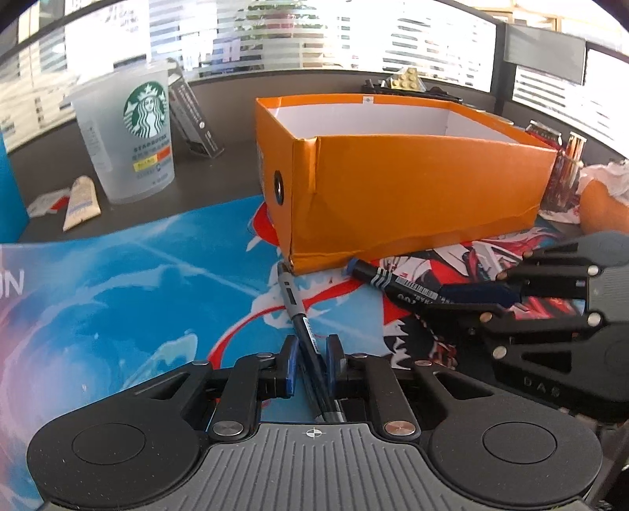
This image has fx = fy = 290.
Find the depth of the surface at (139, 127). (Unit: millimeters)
273 mm
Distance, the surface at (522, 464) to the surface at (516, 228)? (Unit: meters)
0.29 m
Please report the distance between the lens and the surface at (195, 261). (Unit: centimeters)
23 cm
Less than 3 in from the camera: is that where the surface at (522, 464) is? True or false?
True
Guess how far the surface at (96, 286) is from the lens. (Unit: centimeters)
21 cm
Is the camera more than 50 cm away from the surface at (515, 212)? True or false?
False
